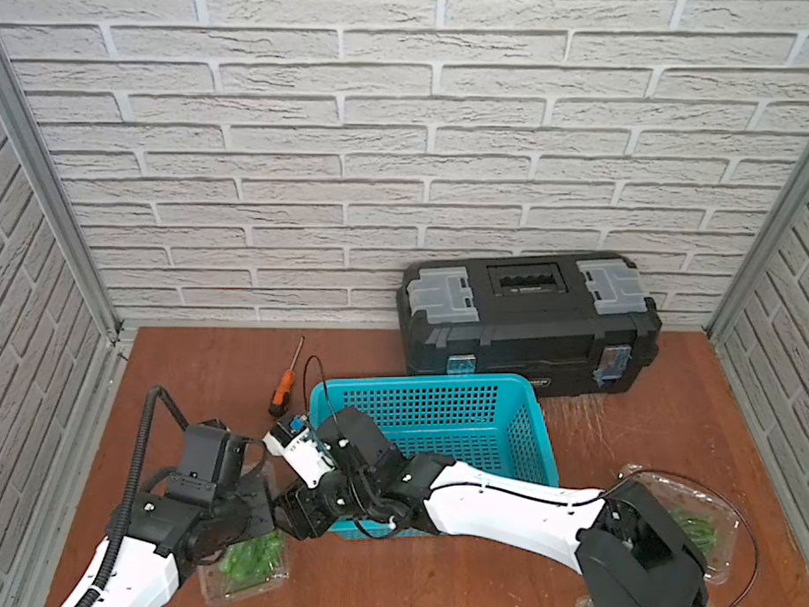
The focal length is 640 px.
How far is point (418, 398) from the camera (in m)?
1.04
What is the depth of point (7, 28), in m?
0.85
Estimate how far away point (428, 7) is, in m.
0.83
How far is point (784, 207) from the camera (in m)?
1.03
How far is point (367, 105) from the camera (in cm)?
94.0
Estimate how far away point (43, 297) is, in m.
1.04
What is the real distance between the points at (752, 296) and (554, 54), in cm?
60.0
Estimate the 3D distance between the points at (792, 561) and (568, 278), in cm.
54.4
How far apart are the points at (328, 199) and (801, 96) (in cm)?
71.8
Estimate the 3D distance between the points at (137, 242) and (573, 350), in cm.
77.4
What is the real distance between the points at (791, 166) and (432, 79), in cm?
59.0
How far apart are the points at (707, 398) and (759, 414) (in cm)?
10.8
